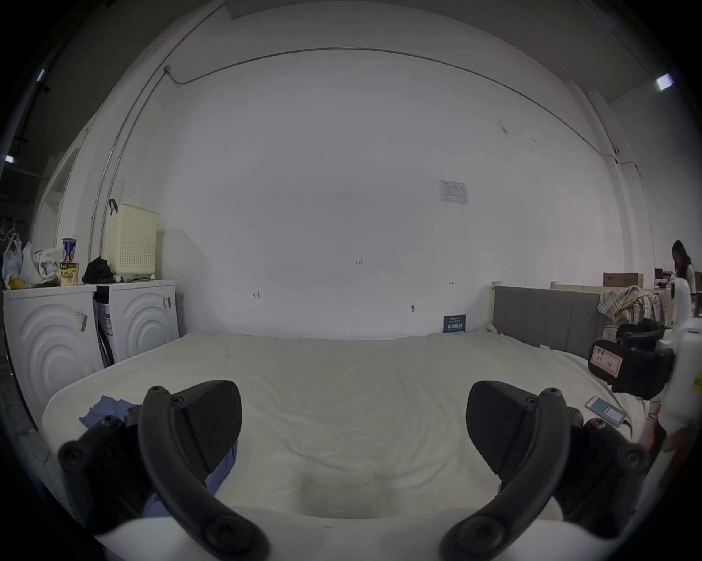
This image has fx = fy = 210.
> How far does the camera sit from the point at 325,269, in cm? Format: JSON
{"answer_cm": 122.9}
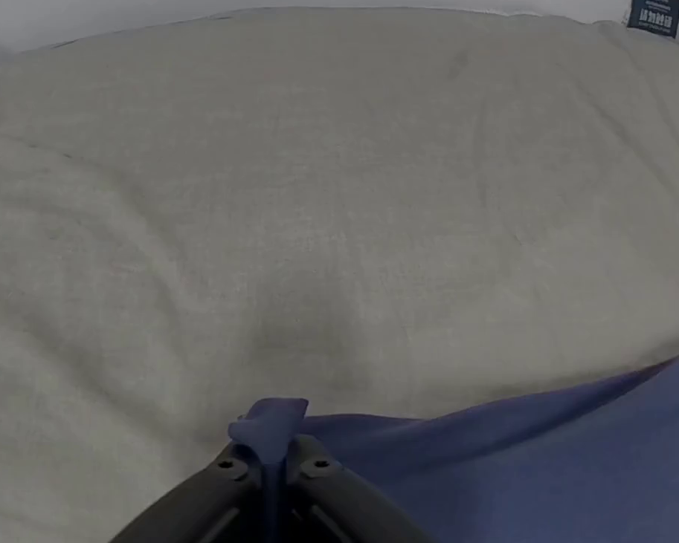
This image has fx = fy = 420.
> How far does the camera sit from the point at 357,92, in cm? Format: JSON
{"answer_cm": 38.9}
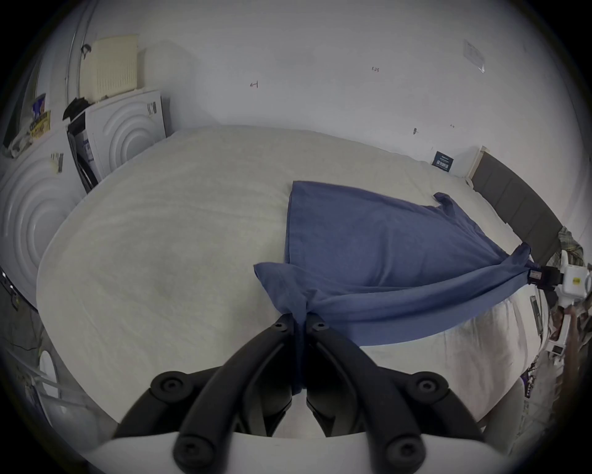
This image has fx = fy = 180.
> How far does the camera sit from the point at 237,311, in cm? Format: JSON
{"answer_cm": 19.1}
